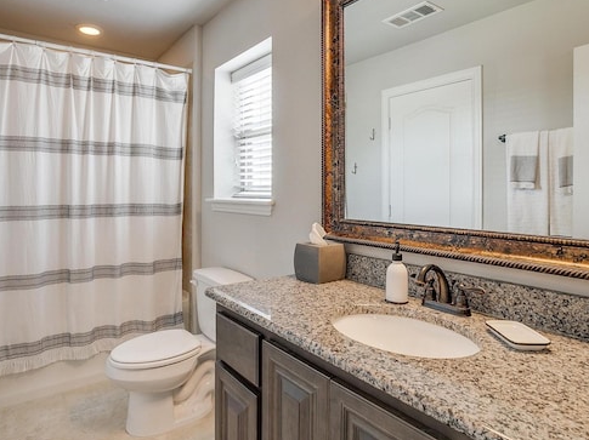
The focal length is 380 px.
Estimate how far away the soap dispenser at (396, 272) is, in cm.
121.3
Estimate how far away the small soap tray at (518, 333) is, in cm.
89.5
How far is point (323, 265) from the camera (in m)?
1.490
